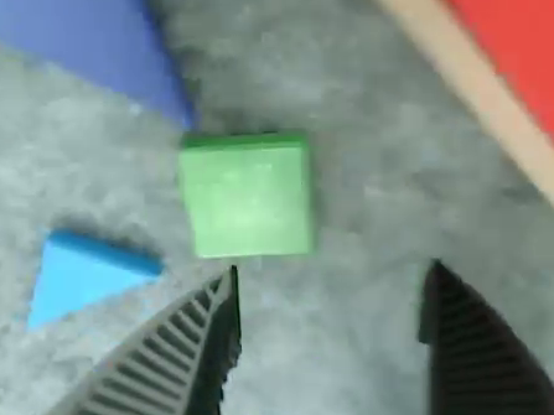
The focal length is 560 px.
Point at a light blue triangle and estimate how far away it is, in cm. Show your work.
Location: (84, 275)
Endpoints: (70, 231), (98, 300)
Apparent span = sqrt((98 - 70)^2 + (300 - 231)^2) = 74 px
Physical span ≈ 2.2 cm
Distance = focal length * physical span / apparent span = 560 * 2.2 / 74 = 16.6 cm
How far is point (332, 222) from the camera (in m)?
0.171
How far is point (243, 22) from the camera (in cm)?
14.7
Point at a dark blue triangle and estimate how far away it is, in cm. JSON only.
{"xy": [84, 17], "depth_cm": 13.6}
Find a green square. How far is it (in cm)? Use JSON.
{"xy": [246, 193], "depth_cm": 15.2}
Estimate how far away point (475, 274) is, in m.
0.181
